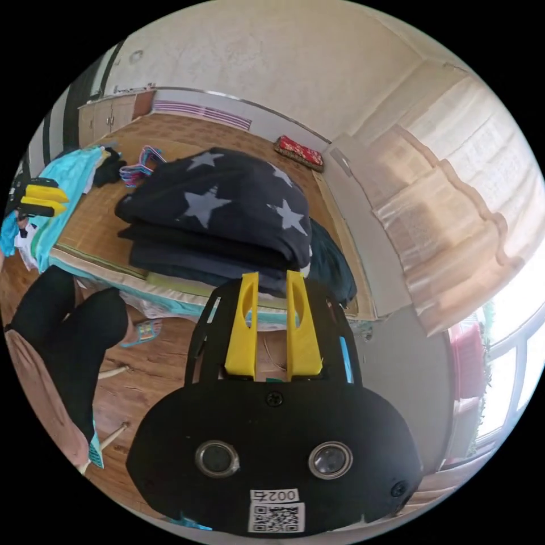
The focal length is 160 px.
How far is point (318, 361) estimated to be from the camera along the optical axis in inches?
2.44

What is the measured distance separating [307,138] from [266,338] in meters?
2.274

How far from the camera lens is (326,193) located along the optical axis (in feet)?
4.556

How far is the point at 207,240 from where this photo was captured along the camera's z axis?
0.283 metres

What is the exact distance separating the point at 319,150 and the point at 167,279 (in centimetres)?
222.1

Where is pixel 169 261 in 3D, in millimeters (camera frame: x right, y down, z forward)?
(-211, -28, 279)

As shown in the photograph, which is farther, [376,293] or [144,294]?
[376,293]

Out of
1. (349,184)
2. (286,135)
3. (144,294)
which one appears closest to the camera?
(144,294)

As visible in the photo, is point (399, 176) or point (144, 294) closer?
point (144, 294)

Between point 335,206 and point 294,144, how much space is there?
3.313ft

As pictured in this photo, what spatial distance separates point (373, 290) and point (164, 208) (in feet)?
3.787

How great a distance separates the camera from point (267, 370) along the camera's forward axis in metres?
1.048

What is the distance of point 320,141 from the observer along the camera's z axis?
1.519 m

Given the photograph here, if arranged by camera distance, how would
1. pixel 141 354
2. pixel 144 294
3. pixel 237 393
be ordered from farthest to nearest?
1. pixel 141 354
2. pixel 144 294
3. pixel 237 393

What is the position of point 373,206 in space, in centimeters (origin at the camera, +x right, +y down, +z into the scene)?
(72.3, -50.0, 96.2)

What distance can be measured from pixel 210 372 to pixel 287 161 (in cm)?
188.1

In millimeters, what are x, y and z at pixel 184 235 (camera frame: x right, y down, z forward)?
(-173, -77, 272)

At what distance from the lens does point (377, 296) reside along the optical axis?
924 millimetres

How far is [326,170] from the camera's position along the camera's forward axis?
5.029ft

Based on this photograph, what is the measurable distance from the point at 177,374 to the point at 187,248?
94.0cm

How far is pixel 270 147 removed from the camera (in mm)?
1489

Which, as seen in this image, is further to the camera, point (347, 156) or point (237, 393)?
point (347, 156)

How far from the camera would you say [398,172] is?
747mm
